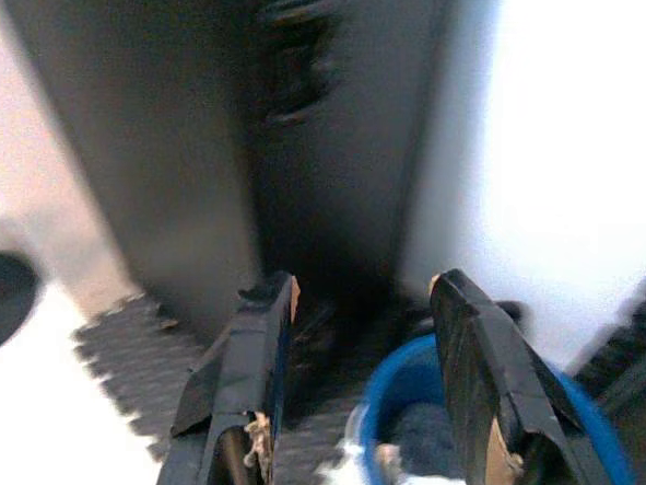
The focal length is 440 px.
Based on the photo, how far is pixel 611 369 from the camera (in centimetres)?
63.8

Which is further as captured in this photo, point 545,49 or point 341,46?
point 545,49

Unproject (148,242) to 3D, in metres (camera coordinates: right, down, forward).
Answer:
(-0.287, 0.000, 0.728)

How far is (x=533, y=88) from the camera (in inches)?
21.92

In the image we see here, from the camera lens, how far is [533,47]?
0.529m

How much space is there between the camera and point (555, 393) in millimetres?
67

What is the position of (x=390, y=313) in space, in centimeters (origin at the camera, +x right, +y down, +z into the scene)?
(13.8, 14.4, 90.9)

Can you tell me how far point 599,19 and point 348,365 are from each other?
654 millimetres

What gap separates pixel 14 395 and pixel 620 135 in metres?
1.094

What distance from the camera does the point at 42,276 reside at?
103.0 centimetres

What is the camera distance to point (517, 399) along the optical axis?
6.6 centimetres

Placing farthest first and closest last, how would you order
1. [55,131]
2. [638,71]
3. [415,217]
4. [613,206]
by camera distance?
[415,217] → [55,131] → [613,206] → [638,71]

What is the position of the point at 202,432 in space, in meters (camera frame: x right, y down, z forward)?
(-0.017, 0.027, 0.064)

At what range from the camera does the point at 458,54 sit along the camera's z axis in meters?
0.600

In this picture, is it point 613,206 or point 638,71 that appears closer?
point 638,71

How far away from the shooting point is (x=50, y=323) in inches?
37.89

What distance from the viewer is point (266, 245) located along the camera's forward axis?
1.466 feet

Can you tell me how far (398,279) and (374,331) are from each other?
0.385 ft

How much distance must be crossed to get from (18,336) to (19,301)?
85mm

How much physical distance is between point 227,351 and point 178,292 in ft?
2.415

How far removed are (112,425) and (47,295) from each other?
37.2cm

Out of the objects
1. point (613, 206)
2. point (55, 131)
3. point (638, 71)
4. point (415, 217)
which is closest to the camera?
point (638, 71)

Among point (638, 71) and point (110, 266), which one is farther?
point (110, 266)
